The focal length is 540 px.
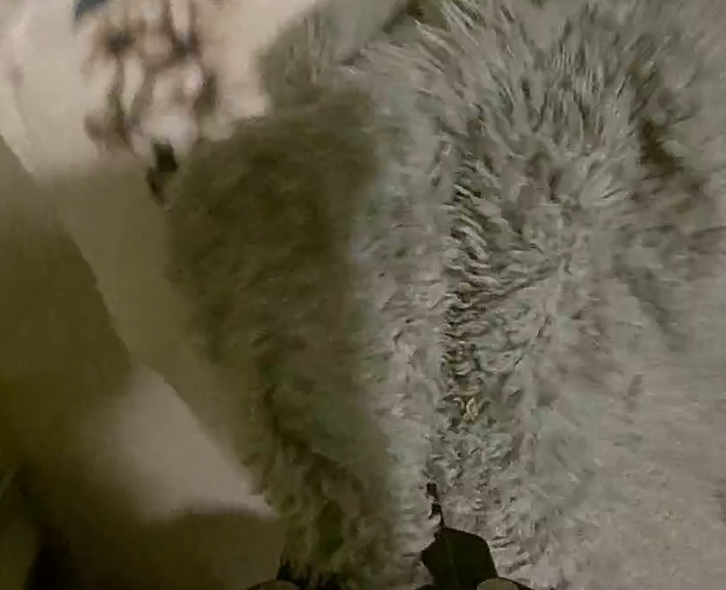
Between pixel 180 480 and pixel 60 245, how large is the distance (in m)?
0.388

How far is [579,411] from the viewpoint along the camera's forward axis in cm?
17.9

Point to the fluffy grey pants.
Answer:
[551, 243]

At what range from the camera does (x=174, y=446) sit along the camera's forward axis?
0.684 metres

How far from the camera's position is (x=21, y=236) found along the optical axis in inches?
28.43

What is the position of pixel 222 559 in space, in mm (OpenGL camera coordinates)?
(-200, -364, -671)

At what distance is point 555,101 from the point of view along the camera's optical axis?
17.6cm

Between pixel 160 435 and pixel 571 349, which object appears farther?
pixel 160 435

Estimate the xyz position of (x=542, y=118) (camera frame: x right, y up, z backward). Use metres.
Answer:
(0.062, 0.063, -0.175)

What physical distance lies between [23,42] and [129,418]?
577 millimetres

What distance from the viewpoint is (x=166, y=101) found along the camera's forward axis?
205 mm

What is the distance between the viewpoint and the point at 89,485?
2.265 ft

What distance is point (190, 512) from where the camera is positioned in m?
0.679

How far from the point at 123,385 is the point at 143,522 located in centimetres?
20.0

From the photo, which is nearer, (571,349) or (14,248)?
(571,349)

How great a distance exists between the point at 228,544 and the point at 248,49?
66.2cm

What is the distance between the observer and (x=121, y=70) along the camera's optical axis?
206mm
